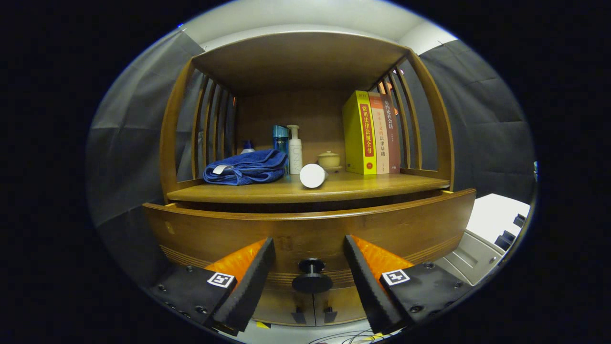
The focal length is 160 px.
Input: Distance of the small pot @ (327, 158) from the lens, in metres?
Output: 0.483 metres
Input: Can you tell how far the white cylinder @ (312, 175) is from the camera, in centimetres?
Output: 24.6 centimetres
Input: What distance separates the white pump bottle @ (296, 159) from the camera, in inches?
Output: 20.6 inches
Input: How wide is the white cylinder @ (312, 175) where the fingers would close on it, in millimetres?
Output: 42 millimetres
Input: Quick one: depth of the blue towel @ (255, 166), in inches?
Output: 12.5 inches
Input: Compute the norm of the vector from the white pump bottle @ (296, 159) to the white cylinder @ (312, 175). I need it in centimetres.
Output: 28.9 centimetres
